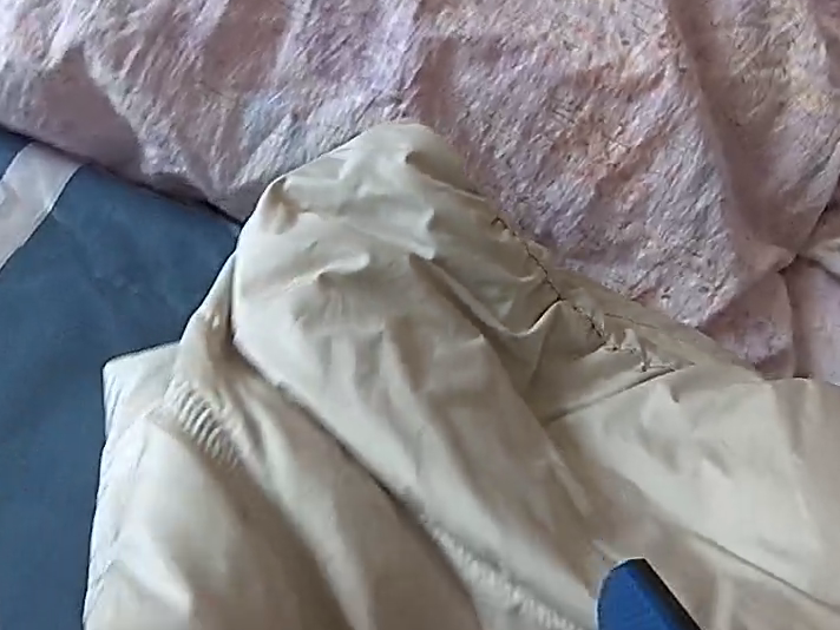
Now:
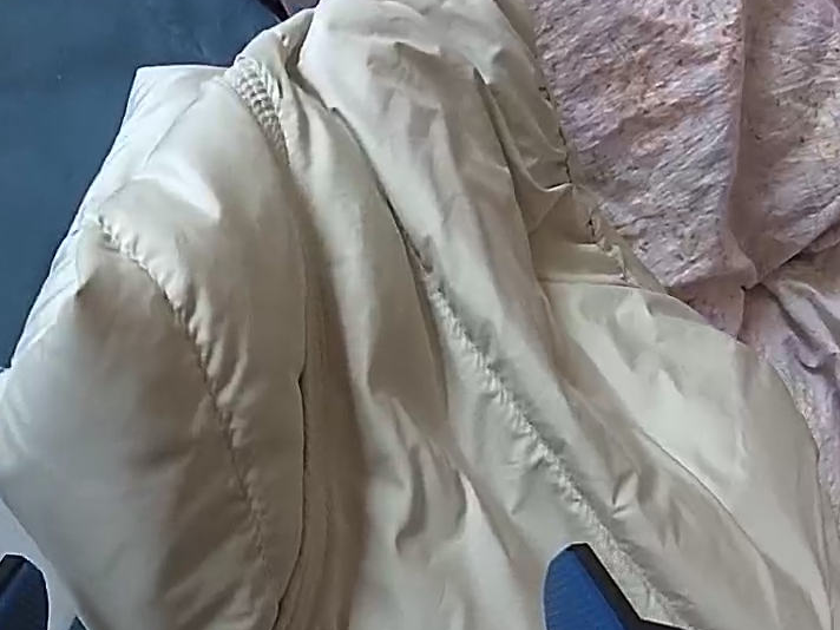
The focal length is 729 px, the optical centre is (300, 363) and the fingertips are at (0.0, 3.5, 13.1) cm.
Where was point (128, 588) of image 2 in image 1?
out of view
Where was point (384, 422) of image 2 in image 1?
out of view
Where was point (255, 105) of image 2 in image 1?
[200, 432]
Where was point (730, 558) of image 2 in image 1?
out of view
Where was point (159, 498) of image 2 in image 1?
out of view
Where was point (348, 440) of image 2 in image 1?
out of view
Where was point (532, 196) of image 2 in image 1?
[516, 346]
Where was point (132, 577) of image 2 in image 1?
out of view
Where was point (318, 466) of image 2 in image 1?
out of view
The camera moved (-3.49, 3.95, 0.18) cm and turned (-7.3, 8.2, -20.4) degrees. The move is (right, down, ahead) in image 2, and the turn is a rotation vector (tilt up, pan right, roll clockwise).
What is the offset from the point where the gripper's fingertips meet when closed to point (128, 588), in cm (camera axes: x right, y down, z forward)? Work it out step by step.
In image 1: out of view, so can't triangulate
Depth by eye ≈ 11.4 cm
Right of the camera ≈ -2.9 cm
Down from the camera ≈ 3.7 cm
From the fingertips = (right, down, depth) - fingertips = (-2.9, 3.7, 11.4) - (0.0, 3.5, 13.1) = (-2.9, 0.2, -1.7) cm
Between the fingers? maybe
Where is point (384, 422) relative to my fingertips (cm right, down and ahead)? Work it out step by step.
In image 1: out of view, so can't triangulate
Depth by eye ≈ 14.5 cm
Right of the camera = (x - centre x) × depth / focal length = (384 - 300) × 14.5 / 729 = 1.7 cm
Down from the camera = (y - centre y) × depth / focal length = (422 - 363) × 14.5 / 729 = 1.2 cm
From the fingertips = (right, down, depth) - fingertips = (1.7, 1.2, 14.5) - (0.0, 3.5, 13.1) = (1.7, -2.3, 1.4) cm
Between the fingers? no
